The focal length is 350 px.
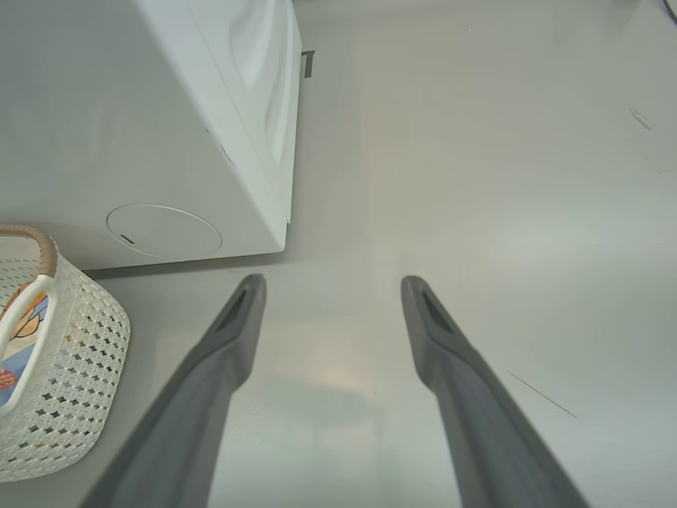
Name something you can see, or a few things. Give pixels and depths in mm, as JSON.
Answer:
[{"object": "washing machine", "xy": [80, 127], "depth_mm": 241}, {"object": "basket", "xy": [87, 353], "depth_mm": 309}]

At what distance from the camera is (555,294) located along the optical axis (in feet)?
1.187

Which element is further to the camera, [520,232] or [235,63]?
[520,232]

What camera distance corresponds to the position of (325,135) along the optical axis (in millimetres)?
554

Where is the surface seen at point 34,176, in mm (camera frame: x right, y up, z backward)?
(-257, 66, -277)

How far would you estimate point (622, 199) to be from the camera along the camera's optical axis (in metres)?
0.415

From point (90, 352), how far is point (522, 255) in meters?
0.459

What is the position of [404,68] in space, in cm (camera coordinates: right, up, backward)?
(10.9, 31.3, -61.6)

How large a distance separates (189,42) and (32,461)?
35.1 cm

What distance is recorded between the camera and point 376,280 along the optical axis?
40.0cm

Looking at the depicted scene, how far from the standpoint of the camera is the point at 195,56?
23.0cm

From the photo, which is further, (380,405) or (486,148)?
(486,148)

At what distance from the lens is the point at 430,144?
509mm

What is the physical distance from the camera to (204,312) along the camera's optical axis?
40.4cm

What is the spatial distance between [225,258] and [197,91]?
0.812 feet

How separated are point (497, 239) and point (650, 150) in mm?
237

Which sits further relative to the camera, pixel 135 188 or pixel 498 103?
pixel 498 103

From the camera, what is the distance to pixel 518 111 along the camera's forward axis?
517 millimetres
